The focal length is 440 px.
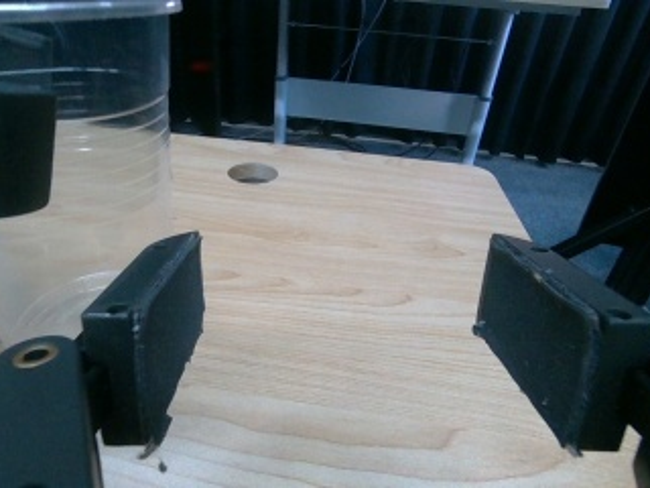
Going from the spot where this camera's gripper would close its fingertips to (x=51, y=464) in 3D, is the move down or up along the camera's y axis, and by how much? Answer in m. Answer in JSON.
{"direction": "down", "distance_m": 0.017}

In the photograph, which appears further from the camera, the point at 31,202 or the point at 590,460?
the point at 590,460

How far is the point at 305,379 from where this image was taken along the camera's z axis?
23.1 centimetres

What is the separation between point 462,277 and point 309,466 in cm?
18.2

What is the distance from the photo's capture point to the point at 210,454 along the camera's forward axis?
0.191 metres

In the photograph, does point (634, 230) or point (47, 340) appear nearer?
point (47, 340)

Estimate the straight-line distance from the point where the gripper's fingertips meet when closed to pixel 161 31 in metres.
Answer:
0.095

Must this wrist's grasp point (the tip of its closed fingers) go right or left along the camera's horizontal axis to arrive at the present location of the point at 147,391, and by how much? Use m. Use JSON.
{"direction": "left", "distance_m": 0.030}

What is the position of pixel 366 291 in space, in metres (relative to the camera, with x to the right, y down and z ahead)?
(0.027, 0.032, 0.298)

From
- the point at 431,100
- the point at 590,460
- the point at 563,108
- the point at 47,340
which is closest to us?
the point at 47,340

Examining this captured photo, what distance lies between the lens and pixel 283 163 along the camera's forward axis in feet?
1.529

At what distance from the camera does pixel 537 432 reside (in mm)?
220

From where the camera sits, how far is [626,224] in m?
1.220

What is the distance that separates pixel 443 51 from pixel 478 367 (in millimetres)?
2017

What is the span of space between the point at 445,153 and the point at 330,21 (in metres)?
0.807

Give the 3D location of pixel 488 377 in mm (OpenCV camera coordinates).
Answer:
(89, 73, 246)

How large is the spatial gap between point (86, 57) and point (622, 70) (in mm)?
2391

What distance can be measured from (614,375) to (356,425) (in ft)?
0.526

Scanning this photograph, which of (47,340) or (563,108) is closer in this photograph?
(47,340)

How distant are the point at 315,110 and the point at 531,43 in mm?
1011

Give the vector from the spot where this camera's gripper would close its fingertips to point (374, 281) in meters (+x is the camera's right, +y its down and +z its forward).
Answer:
(0.032, 0.020, 0.196)

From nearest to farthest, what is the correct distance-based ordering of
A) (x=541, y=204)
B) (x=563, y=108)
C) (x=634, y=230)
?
1. (x=634, y=230)
2. (x=541, y=204)
3. (x=563, y=108)

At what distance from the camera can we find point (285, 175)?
0.441 metres

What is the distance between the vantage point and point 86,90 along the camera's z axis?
127 mm

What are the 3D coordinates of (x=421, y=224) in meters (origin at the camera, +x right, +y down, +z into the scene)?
(0.081, -0.016, 0.381)

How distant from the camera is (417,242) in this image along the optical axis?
357 millimetres

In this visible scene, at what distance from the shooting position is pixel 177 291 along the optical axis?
8.3 cm
